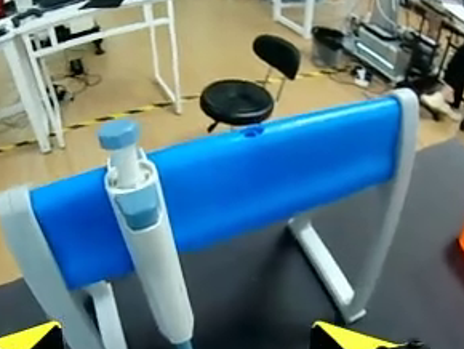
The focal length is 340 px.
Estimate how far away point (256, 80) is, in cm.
218.2
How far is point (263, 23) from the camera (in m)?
2.936
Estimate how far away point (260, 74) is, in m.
2.246
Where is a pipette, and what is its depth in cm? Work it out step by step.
Position in the image: (151, 244)
Edge pixels: (130, 254), (175, 243)
Size in pixels = √((175 - 130)² + (254 - 243)²) = 46 px
Physical size ≈ 2.3 cm
Distance = focal length · physical size / size in pixels = 340 · 2.3 / 46 = 17.0 cm
